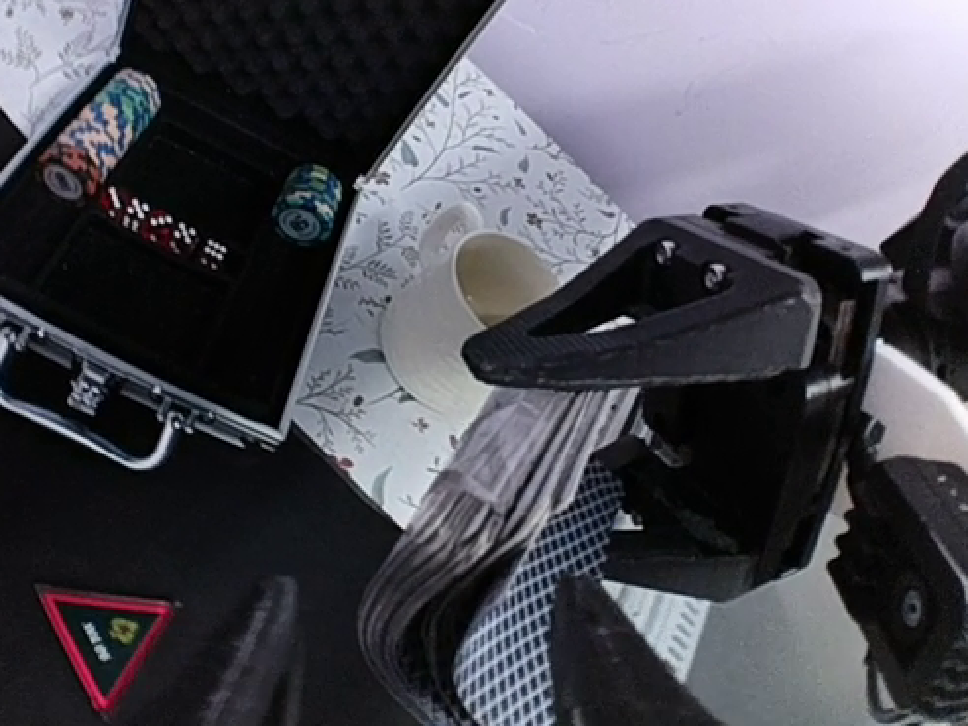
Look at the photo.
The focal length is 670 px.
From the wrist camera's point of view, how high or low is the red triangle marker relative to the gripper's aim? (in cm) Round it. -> down 17
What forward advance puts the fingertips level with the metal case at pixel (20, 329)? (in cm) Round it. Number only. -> 18
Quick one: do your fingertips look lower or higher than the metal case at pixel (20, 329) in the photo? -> lower
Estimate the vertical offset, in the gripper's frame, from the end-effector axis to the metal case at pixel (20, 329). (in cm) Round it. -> down 6
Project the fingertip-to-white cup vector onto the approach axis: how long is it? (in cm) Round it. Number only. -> 34
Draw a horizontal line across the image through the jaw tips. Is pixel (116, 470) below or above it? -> above
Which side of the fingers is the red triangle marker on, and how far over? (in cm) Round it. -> left 14
